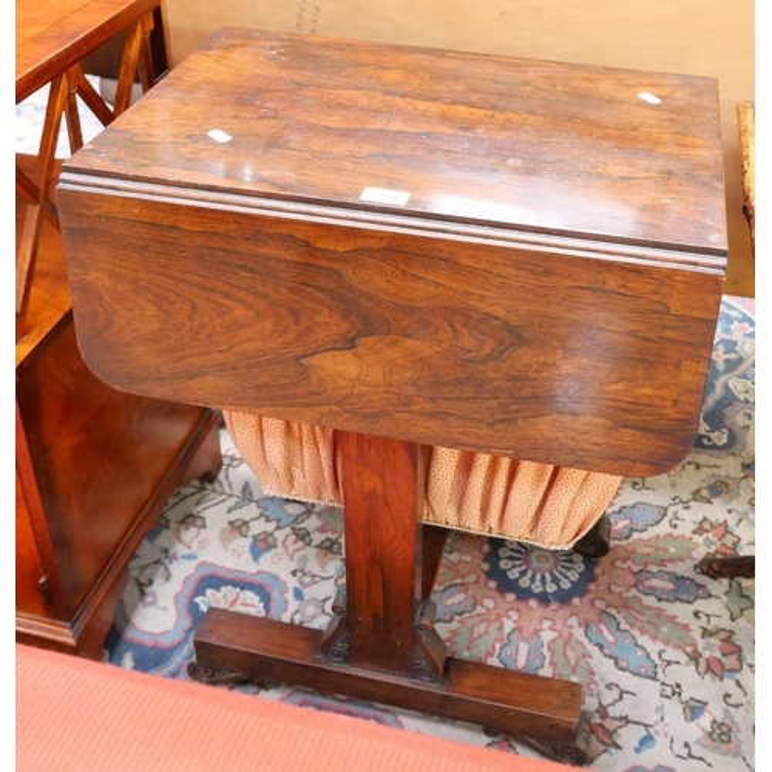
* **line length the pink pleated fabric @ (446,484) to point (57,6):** 2 feet.
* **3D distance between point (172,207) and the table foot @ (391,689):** 2 feet.
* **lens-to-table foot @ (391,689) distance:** 5 feet.
